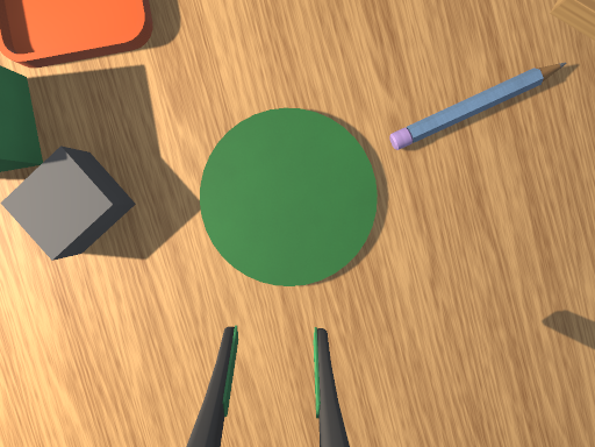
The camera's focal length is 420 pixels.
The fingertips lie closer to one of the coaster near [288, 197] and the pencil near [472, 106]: the coaster.
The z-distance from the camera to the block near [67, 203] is 20.8 centimetres.
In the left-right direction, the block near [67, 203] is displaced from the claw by 10.7 centimetres left.
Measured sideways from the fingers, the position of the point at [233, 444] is 2.9 centimetres left.
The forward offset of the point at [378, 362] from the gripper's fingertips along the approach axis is 4.7 centimetres.
